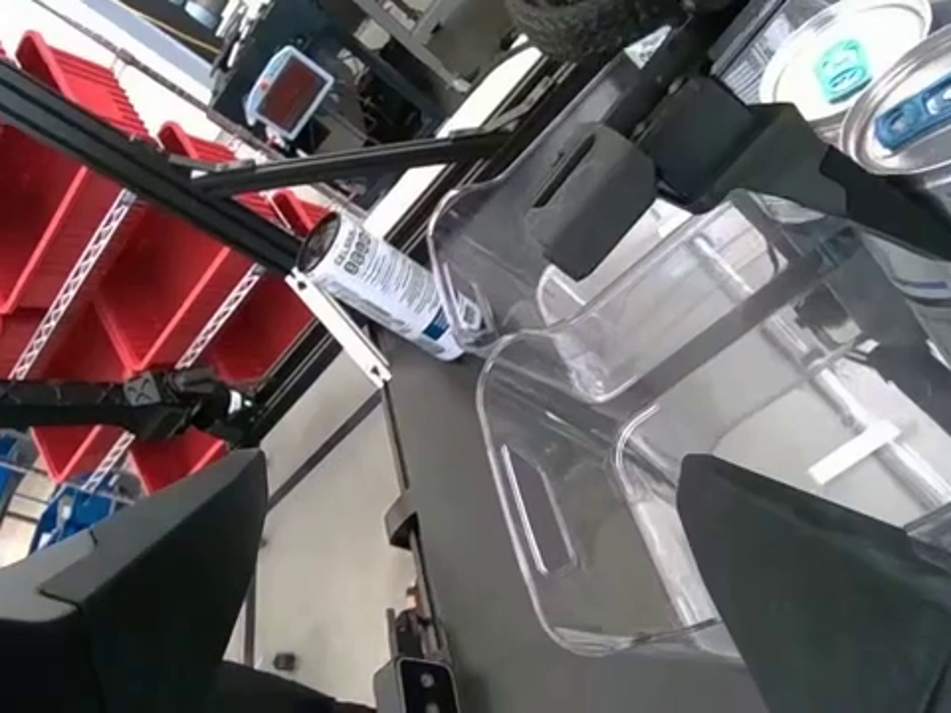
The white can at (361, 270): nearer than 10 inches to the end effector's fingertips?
Nope.
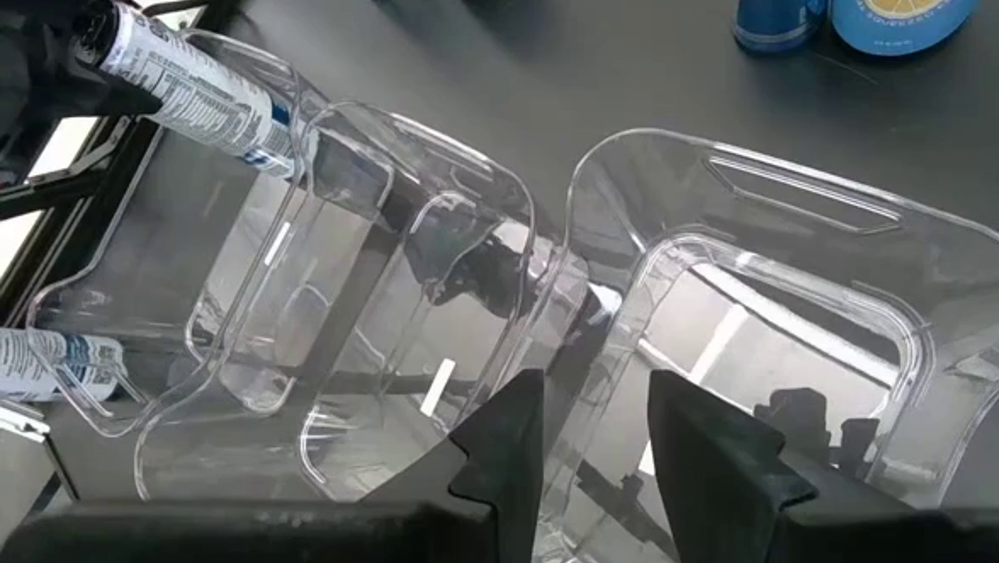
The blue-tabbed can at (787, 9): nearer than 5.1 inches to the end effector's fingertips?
Nope.
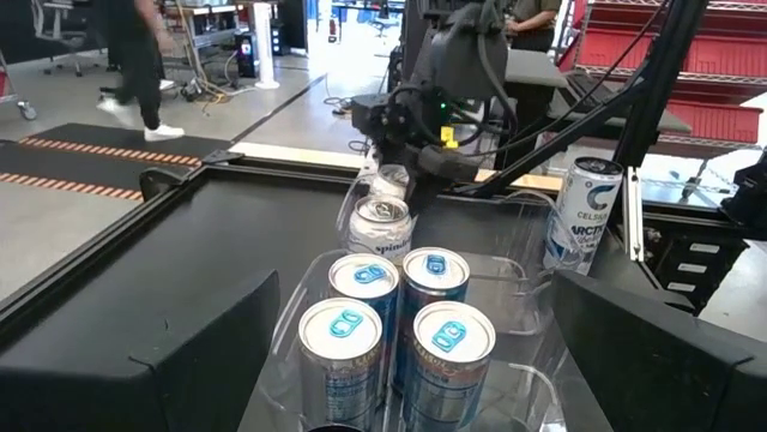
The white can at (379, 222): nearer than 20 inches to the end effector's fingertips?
Yep.
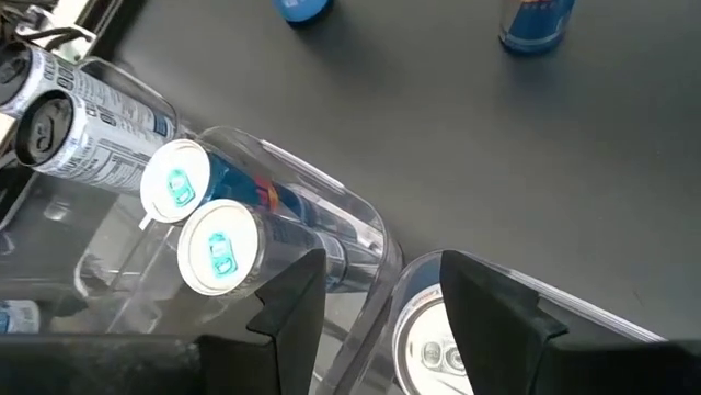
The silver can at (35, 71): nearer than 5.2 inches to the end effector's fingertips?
Nope.
